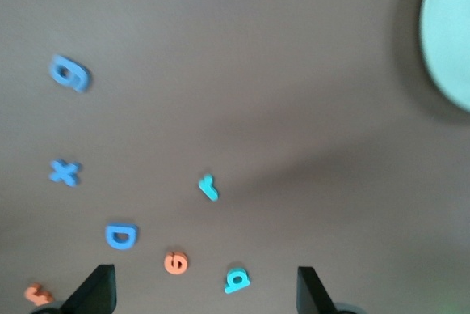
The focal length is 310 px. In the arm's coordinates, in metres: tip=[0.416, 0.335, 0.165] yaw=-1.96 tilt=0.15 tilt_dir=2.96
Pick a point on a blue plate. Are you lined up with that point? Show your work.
Blue plate: pixel (452, 20)
Where the gripper would land: (212, 173)
Offset right in the picture ≈ 0.233 m
Offset up in the picture ≈ 0.149 m
Picture right, in the arm's axes = (cos(yaw), sin(yaw)) = (cos(-1.96), sin(-1.96)) = (-0.379, -0.925)
Picture up, in the arm's axes = (-sin(yaw), cos(yaw)) = (0.925, -0.379)
Move = offset right × picture right + offset up × picture up = 0.233 × (-0.379, -0.925) + 0.149 × (0.925, -0.379) = (0.050, -0.272) m
New position = tip + move = (0.416, 0.335) + (0.050, -0.272) = (0.466, 0.063) m
Distance to move = √(0.050² + (-0.272)²) = 0.277 m
Lined up (within 0.02 m)? 0.277 ≥ 0.02, so no
